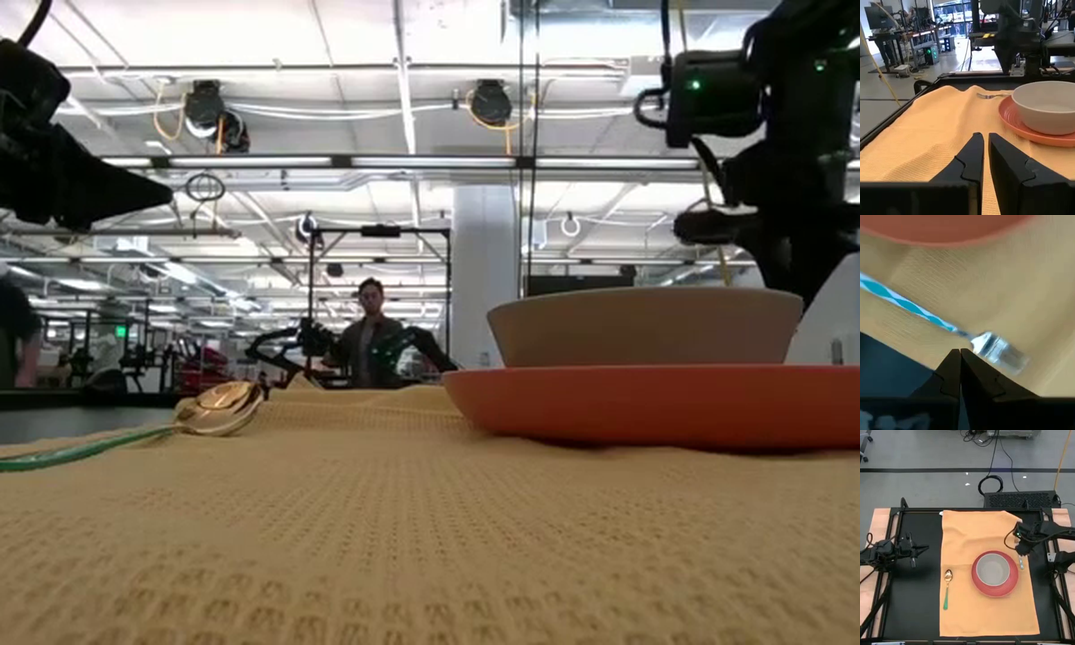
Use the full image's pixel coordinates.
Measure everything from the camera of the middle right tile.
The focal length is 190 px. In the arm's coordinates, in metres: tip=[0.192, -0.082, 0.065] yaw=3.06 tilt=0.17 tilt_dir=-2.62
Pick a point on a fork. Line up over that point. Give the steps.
Fork: at (921, 313)
Going straight down, the gripper lands at: (942, 325)
Error right in the image ≈ -0.018 m
Error up in the image ≈ 0.012 m
Image right, in the arm's axes = (cos(yaw), sin(yaw)) = (cos(3.06), sin(3.06)) = (-0.997, 0.082)
Image up, in the arm's axes = (-sin(yaw), cos(yaw)) = (-0.082, -0.997)
Move = error right × image right + error up × image up = -0.018 × (-0.997, 0.082) + 0.012 × (-0.082, -0.997) = (0.017, -0.013) m
Goal = tip + move = (0.192, -0.082) + (0.017, -0.013) = (0.209, -0.095) m
Length of the move = √(0.017² + (-0.013)²) = 0.021 m
Lined up before moving (within 0.02 m)? 0.021 ≥ 0.02, so no
